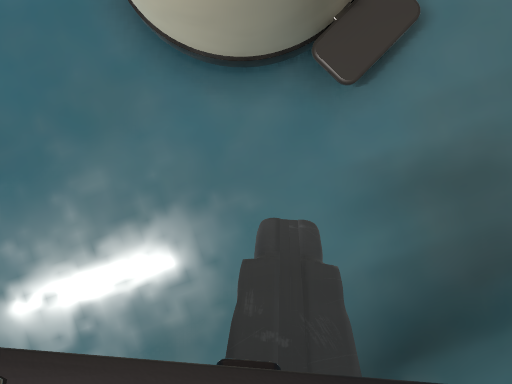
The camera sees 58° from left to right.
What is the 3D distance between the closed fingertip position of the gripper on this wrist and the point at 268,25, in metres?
0.233

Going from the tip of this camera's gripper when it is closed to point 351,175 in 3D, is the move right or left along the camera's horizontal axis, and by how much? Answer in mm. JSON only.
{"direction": "right", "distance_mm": 79}

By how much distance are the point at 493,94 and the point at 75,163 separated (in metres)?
0.400

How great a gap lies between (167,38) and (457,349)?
15.36 inches

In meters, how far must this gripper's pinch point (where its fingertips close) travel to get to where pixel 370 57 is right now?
0.280

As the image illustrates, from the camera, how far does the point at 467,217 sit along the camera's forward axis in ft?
1.414

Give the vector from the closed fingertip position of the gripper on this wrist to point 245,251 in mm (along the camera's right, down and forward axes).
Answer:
(-21, 38, 275)

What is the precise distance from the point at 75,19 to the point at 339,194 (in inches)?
11.99

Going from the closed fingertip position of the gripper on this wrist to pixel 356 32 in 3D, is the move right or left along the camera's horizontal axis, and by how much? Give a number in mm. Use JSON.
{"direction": "right", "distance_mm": 75}

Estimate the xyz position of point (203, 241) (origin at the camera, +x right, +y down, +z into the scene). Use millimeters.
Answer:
(-50, 47, 439)

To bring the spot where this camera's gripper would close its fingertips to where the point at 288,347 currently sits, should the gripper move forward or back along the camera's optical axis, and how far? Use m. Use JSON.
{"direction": "back", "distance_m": 0.064}

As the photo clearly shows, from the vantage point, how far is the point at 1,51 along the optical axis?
1.476 feet

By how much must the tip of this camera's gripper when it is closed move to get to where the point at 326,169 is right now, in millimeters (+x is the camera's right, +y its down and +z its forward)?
(56, -39, 274)

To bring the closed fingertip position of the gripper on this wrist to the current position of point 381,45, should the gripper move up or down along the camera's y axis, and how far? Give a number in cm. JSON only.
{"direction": "up", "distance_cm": 14.3}

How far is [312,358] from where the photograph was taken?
94 millimetres

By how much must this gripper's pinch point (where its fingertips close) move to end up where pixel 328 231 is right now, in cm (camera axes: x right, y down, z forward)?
(5.7, 1.9, 27.3)

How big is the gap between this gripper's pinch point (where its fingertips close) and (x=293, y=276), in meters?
0.038

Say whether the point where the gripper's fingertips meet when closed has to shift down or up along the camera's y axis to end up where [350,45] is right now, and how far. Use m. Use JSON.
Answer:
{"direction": "up", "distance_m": 0.143}

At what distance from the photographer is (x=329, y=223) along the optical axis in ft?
1.429

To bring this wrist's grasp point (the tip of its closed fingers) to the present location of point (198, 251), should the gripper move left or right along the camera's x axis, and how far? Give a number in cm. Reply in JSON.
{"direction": "left", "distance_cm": 6.5}
